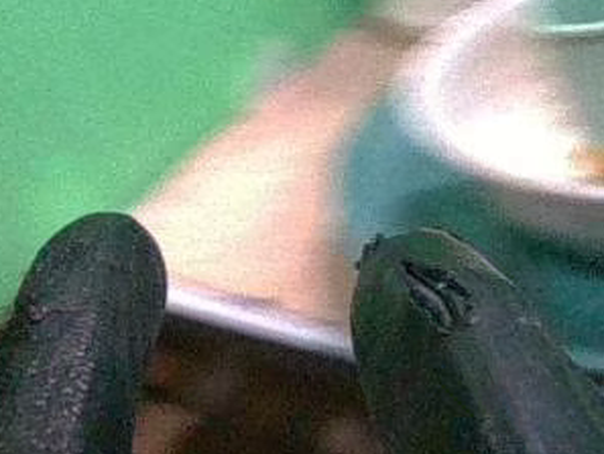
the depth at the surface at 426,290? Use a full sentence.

Relative to the camera, the surface at 426,290 sits at a depth of 8.1 cm.

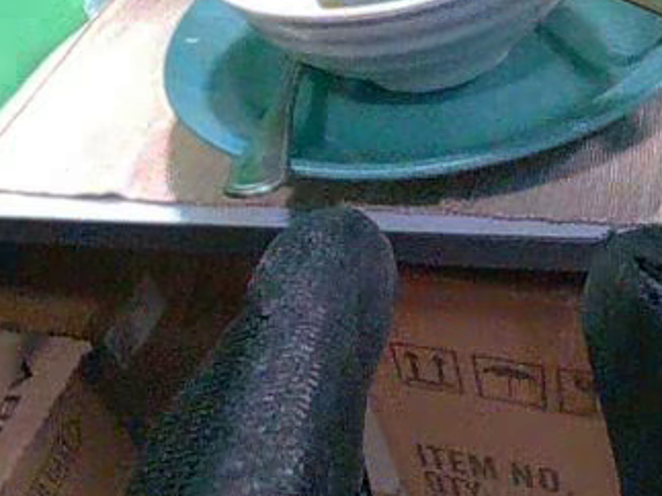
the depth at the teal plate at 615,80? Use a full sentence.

Relative to the camera, the teal plate at 615,80 sits at a depth of 27.5 cm.

